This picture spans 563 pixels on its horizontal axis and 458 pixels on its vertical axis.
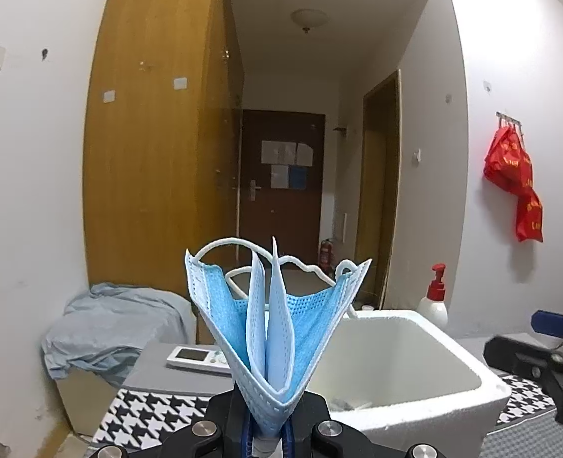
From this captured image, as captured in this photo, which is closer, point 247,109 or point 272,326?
point 272,326

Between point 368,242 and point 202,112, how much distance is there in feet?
6.789

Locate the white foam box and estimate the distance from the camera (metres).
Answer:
[413, 391], 0.271 metres

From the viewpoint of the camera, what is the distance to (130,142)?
1292 mm

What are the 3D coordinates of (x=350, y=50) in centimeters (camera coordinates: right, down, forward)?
(72.1, -190.1, 280.3)

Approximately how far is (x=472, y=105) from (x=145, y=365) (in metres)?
1.700

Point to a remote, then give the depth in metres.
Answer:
(195, 357), 0.460 metres

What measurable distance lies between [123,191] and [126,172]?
3.71 inches

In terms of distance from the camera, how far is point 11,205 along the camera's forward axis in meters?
0.779

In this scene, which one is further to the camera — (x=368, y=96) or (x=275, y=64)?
(x=275, y=64)

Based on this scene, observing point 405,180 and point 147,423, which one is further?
point 405,180

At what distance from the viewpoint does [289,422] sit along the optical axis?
0.077 meters

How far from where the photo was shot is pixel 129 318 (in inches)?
43.60

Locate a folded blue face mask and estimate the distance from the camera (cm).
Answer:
[270, 326], 10.1 cm

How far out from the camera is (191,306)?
1.398m

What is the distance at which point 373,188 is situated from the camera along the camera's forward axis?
112.04 inches

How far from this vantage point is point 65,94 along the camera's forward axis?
3.426ft

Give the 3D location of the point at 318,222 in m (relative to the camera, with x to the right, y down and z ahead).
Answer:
(0.474, -0.087, 4.012)

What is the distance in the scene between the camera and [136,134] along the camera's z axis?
128.9 cm

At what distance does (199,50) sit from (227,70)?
971 millimetres
